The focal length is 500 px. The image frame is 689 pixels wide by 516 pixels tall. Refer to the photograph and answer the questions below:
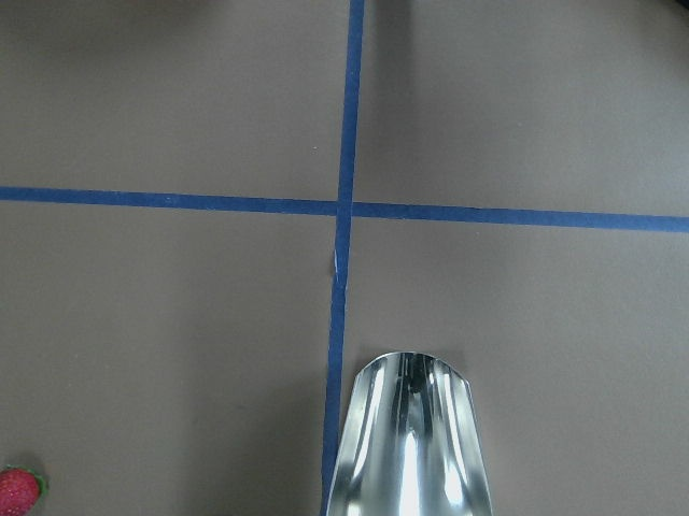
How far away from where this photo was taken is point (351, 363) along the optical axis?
0.333m

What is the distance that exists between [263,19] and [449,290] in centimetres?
22.9

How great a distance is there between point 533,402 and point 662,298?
0.108m

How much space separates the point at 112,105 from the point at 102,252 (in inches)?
4.11

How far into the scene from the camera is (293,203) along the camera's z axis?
0.342 meters

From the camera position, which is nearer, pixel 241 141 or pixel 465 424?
pixel 465 424

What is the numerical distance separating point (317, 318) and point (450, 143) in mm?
149

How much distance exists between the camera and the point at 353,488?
0.308m

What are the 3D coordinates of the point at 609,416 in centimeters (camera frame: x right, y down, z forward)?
(17.1, 10.4, 32.2)

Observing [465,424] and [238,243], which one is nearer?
[465,424]

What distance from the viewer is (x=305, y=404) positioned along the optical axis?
1.096ft

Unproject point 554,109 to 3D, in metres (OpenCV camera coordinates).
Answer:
(0.140, -0.099, 0.333)

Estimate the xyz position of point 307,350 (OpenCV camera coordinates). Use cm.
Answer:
(-2.6, 6.4, 33.6)

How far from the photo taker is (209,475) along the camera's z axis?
0.336m

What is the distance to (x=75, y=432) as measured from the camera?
0.343m

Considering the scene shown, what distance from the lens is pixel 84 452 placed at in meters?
0.342

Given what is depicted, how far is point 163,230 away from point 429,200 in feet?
0.606

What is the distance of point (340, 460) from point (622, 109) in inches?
11.62

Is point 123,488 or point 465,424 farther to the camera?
point 123,488

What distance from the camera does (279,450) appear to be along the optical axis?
0.334 metres

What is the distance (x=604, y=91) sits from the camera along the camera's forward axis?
1.089 feet
